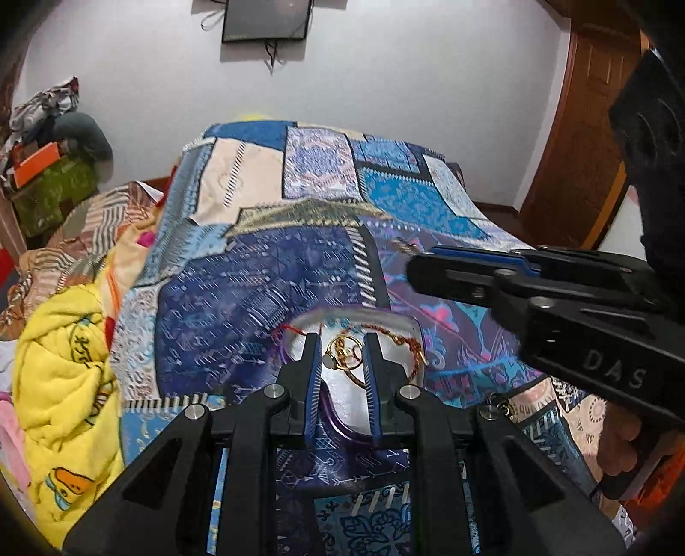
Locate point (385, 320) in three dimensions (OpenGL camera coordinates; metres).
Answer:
(0.031, -0.033, -0.191)

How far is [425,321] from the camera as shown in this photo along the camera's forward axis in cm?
23.0

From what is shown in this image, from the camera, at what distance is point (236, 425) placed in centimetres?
6.0

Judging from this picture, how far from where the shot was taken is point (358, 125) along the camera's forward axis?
127.6 centimetres

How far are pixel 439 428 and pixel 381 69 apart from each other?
151.0 cm

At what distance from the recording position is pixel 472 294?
0.298ft

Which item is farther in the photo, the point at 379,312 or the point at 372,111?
the point at 372,111

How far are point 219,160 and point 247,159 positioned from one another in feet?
0.217

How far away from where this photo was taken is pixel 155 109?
88.3cm

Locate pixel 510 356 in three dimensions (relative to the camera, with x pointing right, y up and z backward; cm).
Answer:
(17.5, -8.6, -22.6)

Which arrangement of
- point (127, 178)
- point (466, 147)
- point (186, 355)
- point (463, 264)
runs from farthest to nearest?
point (466, 147) → point (127, 178) → point (186, 355) → point (463, 264)

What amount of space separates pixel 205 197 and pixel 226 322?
1.013 ft

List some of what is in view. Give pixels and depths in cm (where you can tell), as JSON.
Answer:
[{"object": "gold ring", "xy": [343, 352]}, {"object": "patchwork bedspread", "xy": [240, 291], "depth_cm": 20.8}, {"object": "purple heart-shaped tin", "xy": [411, 329], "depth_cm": 18.4}]

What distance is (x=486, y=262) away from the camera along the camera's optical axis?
9.3 centimetres

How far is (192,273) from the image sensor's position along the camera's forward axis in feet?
0.714

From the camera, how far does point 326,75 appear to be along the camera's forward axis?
3.408 ft

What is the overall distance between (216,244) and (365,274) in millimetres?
160

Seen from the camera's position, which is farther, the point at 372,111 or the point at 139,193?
the point at 372,111
